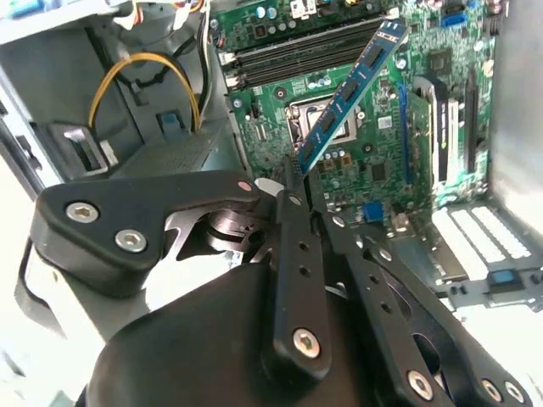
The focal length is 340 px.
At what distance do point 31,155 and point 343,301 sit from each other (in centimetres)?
20.4

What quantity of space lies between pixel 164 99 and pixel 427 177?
263 mm

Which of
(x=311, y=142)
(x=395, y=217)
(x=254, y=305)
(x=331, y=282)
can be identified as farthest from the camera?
(x=395, y=217)

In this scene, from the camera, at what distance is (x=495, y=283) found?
0.860ft

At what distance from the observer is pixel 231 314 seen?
73mm

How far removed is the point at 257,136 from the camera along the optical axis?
34.7 centimetres

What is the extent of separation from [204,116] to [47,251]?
29.5 cm

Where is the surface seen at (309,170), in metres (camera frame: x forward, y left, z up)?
(0.160, -0.018, 0.015)

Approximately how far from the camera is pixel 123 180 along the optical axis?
91 mm

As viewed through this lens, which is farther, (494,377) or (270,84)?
(270,84)

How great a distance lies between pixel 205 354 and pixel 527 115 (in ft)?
1.07

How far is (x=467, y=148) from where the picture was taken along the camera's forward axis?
33.2cm

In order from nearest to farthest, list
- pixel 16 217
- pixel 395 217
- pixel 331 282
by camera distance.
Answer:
pixel 331 282
pixel 16 217
pixel 395 217

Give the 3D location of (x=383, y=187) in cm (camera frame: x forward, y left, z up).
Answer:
(36.8, -12.4, 1.4)

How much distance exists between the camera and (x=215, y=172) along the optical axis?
11.6 centimetres

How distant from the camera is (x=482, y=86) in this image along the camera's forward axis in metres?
0.31

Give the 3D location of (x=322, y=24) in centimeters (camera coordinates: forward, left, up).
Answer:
(28.7, -4.5, 15.2)

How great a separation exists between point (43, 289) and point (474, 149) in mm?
369

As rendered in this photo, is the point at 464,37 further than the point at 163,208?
Yes

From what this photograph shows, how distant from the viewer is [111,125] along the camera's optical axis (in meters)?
0.31

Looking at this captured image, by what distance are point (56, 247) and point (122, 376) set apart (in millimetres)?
33

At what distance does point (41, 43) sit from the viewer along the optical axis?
23.3 cm

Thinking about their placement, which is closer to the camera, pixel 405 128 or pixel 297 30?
pixel 297 30
